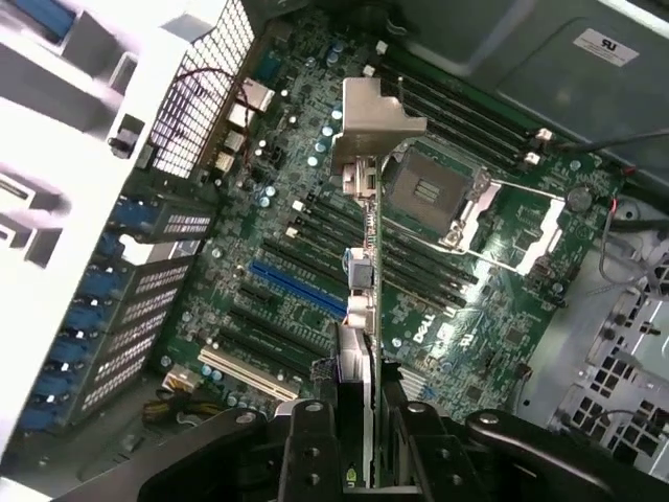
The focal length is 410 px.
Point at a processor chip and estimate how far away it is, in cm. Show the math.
Pixel: (425, 190)
Endpoints: (391, 174), (461, 209)
Size in the image = sqrt((461 - 391)^2 + (209 - 174)^2) = 78 px
Actual size: about 6.2 cm
Depth = focal length * actual size / size in the image = 410 * 6.2 / 78 = 32.6 cm
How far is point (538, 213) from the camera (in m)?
0.328
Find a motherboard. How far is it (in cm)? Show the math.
Pixel: (467, 313)
Endpoints: (210, 179), (544, 331)
Size in the image = sqrt((544 - 210)^2 + (331 - 179)^2) = 367 px
Actual size: about 29.3 cm
Depth = focal length * actual size / size in the image = 410 * 29.3 / 367 = 32.7 cm
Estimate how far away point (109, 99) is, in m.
0.335
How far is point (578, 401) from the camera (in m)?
0.346
